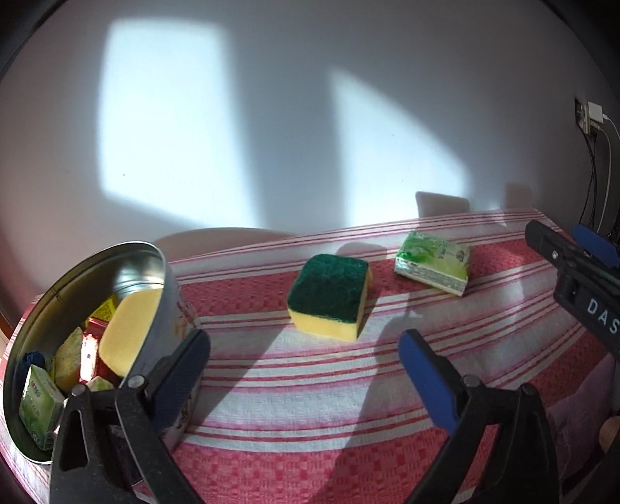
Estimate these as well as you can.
the spot at (233,410) depth from viewpoint = 13.0 cm.
distance between the spot at (157,344) and the spot at (309,173) = 22.8 cm.
foreground pick, the spot at (309,173) vs the spot at (342,344) = The spot at (342,344).
